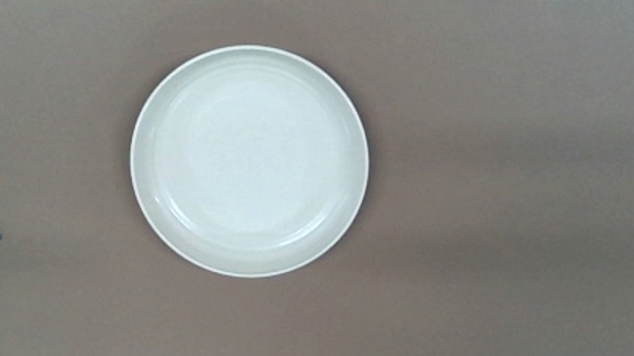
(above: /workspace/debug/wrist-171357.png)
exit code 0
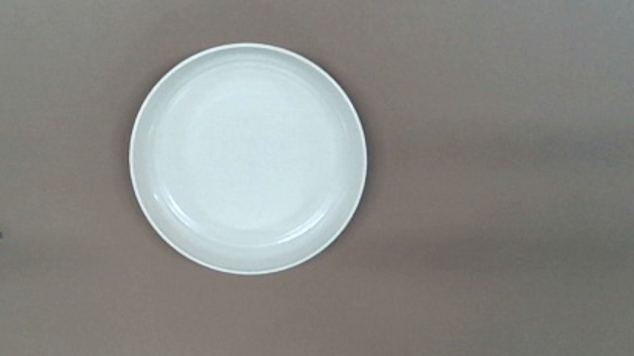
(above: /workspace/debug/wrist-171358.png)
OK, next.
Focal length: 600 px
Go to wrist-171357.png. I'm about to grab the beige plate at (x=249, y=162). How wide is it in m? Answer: 0.199
